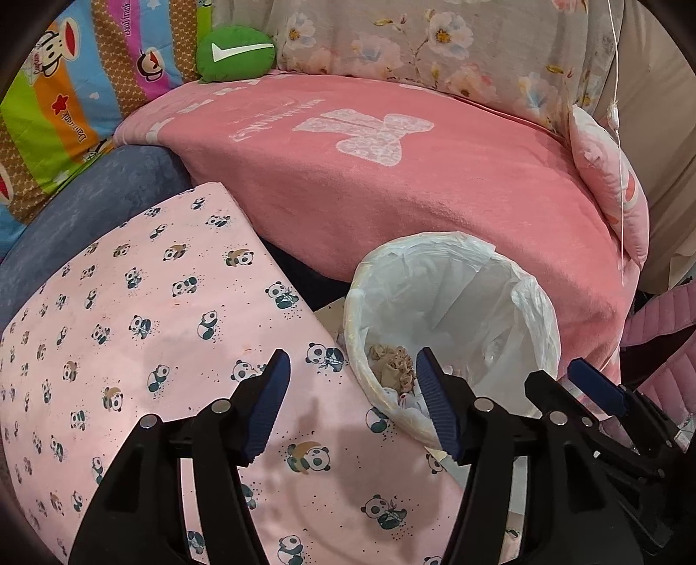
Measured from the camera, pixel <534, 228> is 32 cm away.
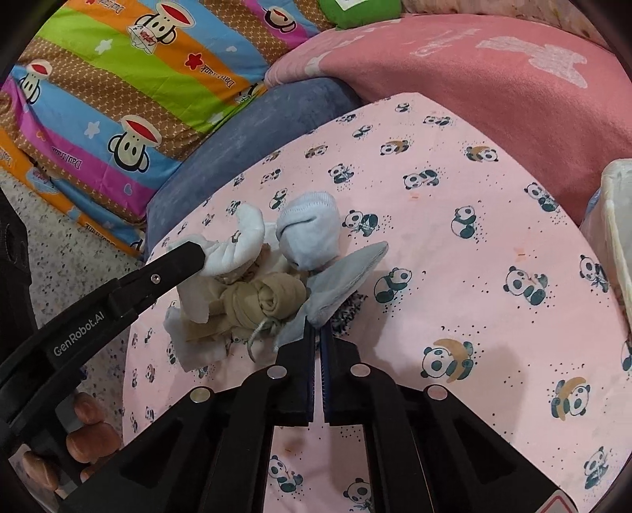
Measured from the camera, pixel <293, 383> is 8 cm away.
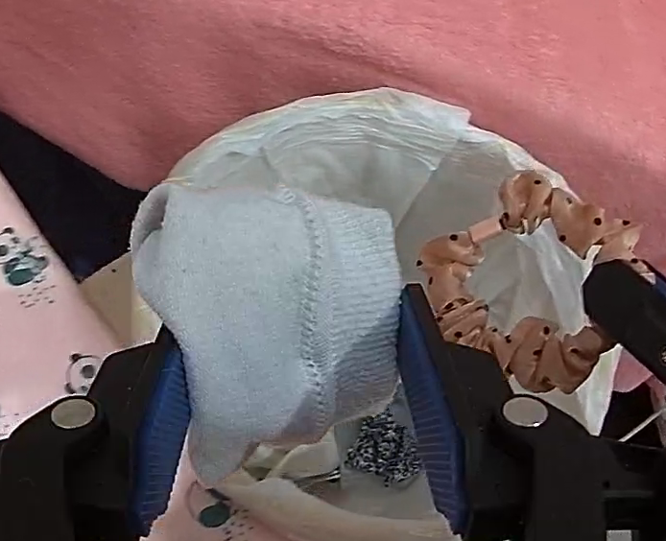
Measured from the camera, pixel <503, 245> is 35 cm away.
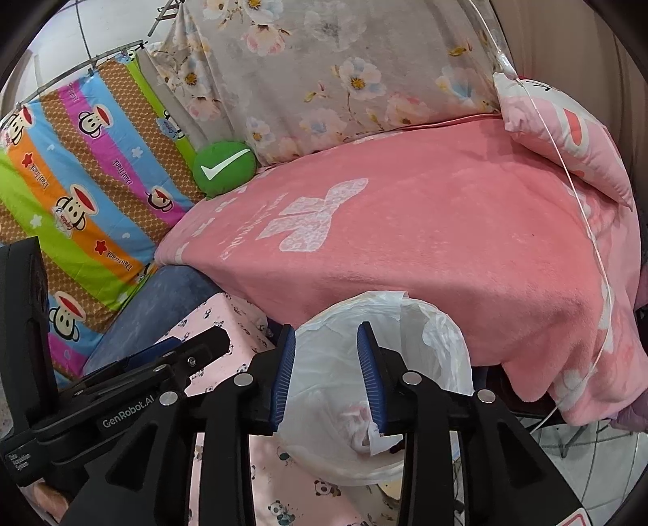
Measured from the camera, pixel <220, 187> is 117 cm away.
